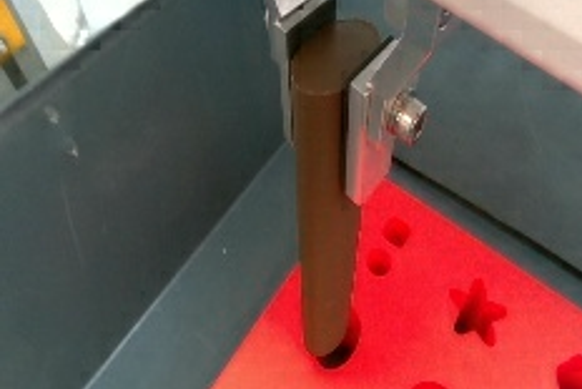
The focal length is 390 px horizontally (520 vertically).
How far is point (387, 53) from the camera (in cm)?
11.3
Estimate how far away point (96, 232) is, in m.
0.282
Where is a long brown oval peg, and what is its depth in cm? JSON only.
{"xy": [327, 63], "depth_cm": 11.6}
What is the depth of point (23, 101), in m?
0.233
